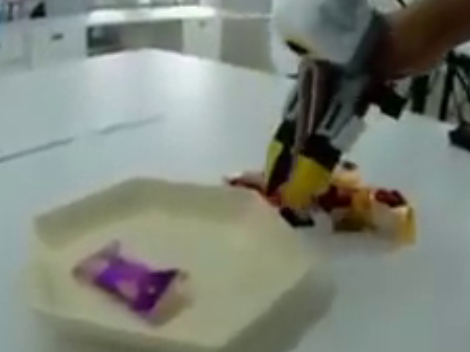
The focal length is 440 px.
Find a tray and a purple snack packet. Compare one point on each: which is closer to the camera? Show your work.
Tray: at (217, 231), depth ≈ 39.1 cm
Purple snack packet: at (152, 292), depth ≈ 29.5 cm
Comparison: 29.5 < 39.1
Closer: purple snack packet
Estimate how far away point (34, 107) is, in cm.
77.3
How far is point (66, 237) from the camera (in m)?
0.367
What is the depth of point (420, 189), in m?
0.490
